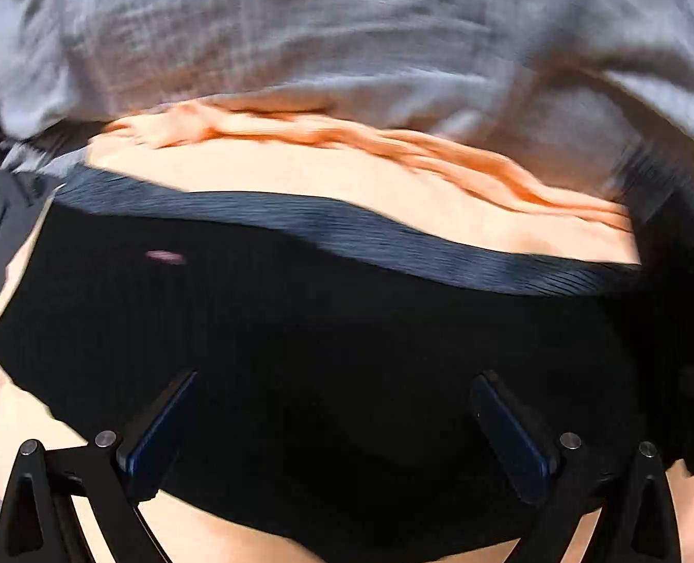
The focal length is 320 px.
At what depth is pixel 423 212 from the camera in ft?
0.724

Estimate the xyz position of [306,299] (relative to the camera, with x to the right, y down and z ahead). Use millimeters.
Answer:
(-23, 10, 178)

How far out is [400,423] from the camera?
0.156m

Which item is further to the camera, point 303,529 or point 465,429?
point 465,429

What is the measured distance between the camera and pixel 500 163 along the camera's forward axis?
0.703 feet

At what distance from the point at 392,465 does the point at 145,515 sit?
0.167m

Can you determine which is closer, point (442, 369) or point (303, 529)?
point (303, 529)

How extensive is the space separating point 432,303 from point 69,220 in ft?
0.888

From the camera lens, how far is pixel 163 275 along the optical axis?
0.572ft

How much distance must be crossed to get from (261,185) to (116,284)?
0.404 ft

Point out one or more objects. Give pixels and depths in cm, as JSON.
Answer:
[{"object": "grey striped blanket", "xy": [332, 20], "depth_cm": 14.8}, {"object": "peach sheet", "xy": [332, 175], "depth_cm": 22.0}, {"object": "black pants", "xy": [323, 340], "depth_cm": 17.1}]

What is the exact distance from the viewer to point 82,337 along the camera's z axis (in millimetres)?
155

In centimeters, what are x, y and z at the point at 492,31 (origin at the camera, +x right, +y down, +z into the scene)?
(9.2, -15.4, 13.7)

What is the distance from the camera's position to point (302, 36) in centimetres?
15.8

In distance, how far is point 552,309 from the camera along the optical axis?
18.3cm

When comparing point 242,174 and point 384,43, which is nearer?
point 384,43

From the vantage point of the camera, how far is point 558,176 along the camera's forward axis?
213 mm

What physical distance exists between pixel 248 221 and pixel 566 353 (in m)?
0.214
